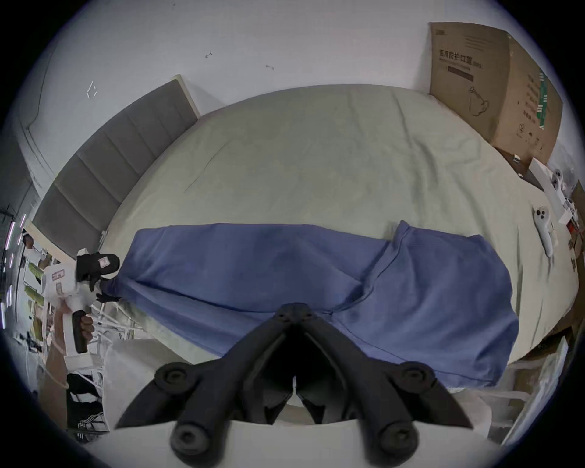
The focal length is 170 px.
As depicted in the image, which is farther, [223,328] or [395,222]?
[395,222]

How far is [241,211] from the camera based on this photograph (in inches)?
10.81

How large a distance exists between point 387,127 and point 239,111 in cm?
65.5

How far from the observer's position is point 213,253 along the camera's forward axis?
0.232 m

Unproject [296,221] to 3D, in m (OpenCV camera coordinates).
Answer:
(0.006, -0.018, 0.240)

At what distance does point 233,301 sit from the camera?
0.619 ft

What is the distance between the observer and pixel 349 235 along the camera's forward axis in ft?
0.684

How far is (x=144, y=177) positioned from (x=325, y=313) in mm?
850

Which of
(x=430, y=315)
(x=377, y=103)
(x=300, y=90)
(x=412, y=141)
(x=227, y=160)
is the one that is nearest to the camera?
(x=430, y=315)

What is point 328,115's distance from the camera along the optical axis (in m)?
0.421

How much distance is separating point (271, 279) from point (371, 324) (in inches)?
4.74

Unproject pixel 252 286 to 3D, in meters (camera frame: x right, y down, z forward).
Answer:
(-0.048, 0.062, 0.196)

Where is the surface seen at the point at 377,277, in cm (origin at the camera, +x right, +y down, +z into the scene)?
(9.3, 4.7, 17.1)

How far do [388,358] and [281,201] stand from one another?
0.250 m

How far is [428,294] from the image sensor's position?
143 mm

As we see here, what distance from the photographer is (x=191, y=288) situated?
20.8 centimetres

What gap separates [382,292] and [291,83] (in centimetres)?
108.2

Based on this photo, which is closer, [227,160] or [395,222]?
[395,222]

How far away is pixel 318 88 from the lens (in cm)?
65.6

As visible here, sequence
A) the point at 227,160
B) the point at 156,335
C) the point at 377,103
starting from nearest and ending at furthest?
1. the point at 156,335
2. the point at 227,160
3. the point at 377,103

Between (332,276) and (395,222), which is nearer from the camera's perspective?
(332,276)

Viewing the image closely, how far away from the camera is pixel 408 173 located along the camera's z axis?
0.810 feet

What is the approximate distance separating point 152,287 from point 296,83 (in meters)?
1.098
